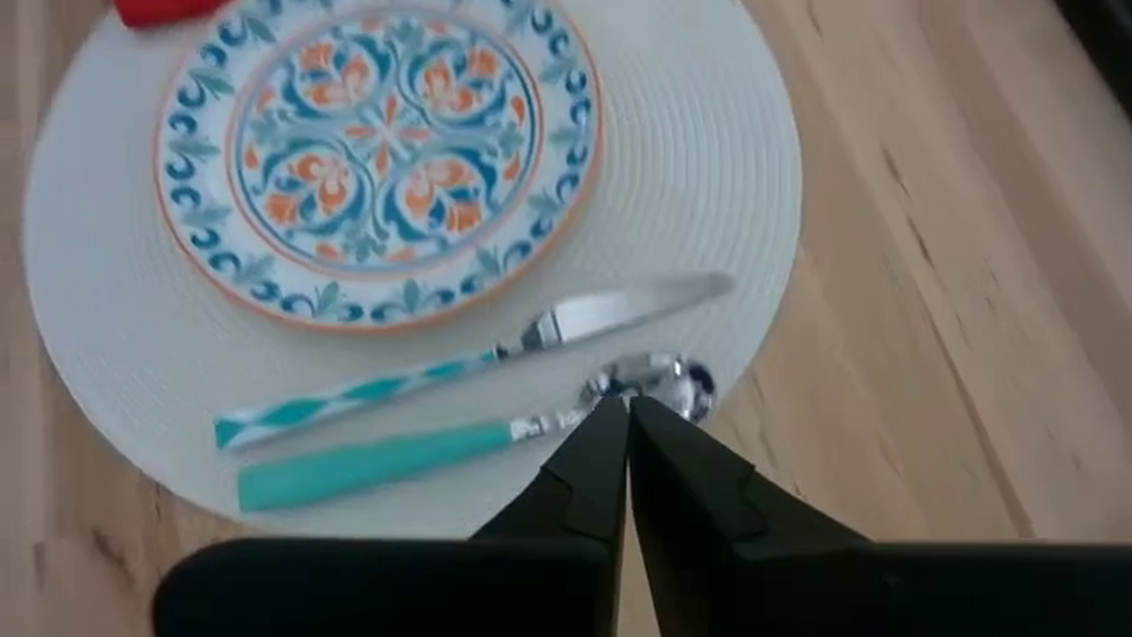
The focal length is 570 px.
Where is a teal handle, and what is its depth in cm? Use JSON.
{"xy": [296, 480], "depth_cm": 22.3}
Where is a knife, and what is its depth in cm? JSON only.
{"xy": [584, 317], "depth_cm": 25.0}
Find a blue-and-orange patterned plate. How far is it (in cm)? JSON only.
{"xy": [375, 161], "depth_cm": 26.7}
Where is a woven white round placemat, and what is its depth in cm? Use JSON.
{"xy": [167, 356], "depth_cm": 24.8}
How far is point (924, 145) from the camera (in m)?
0.277
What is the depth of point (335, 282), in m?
0.248
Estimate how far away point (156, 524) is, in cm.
23.2
